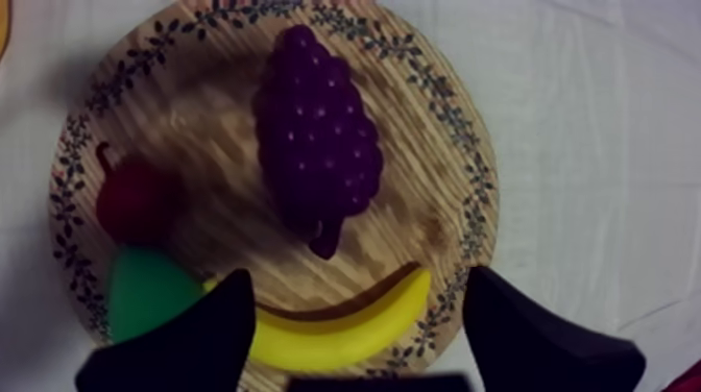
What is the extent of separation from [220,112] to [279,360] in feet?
0.542

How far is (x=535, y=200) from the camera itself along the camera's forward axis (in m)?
0.325

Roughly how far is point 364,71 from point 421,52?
0.044 m

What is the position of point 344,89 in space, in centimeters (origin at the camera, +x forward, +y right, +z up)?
(22.7, -0.3, 6.3)

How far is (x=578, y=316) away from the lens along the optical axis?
0.362 meters

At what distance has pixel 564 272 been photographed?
0.346 metres

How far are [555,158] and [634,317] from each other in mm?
264

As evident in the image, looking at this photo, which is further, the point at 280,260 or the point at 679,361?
the point at 679,361

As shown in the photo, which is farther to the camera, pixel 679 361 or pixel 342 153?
pixel 679 361

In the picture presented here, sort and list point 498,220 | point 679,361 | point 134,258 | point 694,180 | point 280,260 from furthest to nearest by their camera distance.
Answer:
point 679,361
point 694,180
point 498,220
point 280,260
point 134,258

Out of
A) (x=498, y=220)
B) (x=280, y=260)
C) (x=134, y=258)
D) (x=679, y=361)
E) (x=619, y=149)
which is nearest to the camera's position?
(x=134, y=258)

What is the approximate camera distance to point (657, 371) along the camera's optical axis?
0.448 m

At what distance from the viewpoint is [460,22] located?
0.286m

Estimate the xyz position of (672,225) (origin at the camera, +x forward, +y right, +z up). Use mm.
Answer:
(403, 421, -35)

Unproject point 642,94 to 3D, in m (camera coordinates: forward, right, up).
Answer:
(0.358, 0.331, 0.119)

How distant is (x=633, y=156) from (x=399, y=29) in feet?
0.993

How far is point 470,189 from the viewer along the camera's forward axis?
0.293 metres

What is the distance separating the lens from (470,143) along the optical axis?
0.287m

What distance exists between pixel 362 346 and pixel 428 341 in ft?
0.233

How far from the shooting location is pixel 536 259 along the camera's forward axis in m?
0.333

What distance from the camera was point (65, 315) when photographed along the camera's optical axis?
23.2 centimetres

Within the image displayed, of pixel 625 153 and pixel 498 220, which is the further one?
pixel 625 153

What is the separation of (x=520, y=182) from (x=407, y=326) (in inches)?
6.03
